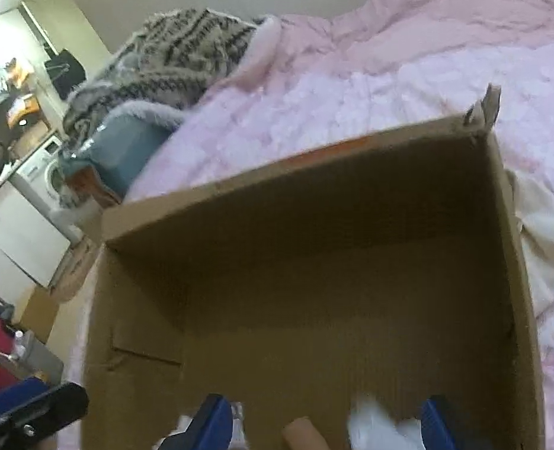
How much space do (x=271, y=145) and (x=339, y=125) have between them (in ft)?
0.388

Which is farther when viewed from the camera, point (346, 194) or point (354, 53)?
point (354, 53)

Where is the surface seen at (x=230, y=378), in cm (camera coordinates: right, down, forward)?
(-4.0, 12.2, 27.7)

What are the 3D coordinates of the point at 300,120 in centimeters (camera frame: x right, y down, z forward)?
(3.9, -19.8, 66.6)

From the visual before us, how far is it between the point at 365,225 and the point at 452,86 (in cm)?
43.8

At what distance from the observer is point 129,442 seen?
0.236 m

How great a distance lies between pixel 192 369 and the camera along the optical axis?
0.995ft

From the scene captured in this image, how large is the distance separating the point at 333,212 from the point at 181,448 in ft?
0.557

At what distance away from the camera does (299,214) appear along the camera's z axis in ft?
0.755

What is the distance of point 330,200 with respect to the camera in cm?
21.3

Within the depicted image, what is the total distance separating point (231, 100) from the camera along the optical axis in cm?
81.8

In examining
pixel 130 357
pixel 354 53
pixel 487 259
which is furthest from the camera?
pixel 354 53

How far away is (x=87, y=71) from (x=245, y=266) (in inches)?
136.21

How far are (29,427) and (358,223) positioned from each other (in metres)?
0.220

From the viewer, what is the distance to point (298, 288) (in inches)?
11.02

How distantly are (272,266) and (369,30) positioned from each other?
1.172 m

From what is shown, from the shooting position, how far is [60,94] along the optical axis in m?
2.666

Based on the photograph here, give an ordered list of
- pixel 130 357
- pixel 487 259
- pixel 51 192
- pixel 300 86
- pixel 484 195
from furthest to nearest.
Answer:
pixel 51 192 > pixel 300 86 > pixel 130 357 > pixel 487 259 > pixel 484 195

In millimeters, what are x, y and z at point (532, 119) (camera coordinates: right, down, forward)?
(314, -157, 372)

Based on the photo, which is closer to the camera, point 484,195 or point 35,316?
point 484,195

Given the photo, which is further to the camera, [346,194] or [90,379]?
[90,379]

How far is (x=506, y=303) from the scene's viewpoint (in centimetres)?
18.5

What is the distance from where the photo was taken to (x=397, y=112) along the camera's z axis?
546 mm
